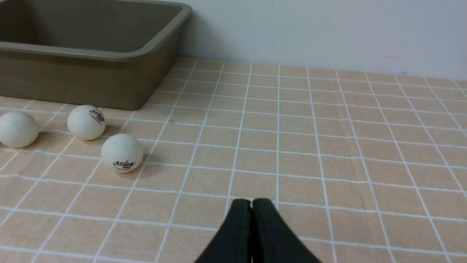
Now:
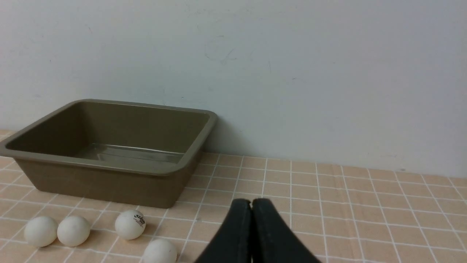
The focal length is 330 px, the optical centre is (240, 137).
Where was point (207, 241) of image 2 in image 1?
[181, 142]
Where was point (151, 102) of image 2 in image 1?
out of view
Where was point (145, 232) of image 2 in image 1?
[106, 133]
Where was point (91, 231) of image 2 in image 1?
[40, 132]
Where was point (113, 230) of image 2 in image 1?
[67, 131]
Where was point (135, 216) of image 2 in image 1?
[91, 111]
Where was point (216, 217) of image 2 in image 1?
[192, 119]
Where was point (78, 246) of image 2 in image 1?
[24, 148]
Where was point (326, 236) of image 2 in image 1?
[318, 136]
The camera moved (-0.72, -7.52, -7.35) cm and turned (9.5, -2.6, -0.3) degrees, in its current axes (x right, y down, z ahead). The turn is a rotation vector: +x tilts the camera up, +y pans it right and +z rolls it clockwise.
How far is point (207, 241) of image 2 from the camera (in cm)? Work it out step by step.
In image 1: (181, 142)
Lens distortion: small
Without the rotation = (181, 142) rotated by (-9.5, 2.6, 0.3) degrees = (195, 197)
Shift in y = 197 - 241 = -44 px
Pixels from centre = 197 - 137 = 60 px
Depth = (focal length * move down - pixels from centre * move ahead) / shift = (330 * (-7.52) - 60 * (-7.35)) / (-44) = (-2481.6 - (-441)) / (-44) = -2040.6 / (-44) = 46.4 cm
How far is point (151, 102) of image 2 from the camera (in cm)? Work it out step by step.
In image 1: out of view, so can't triangulate
Estimated depth: about 66.7 cm
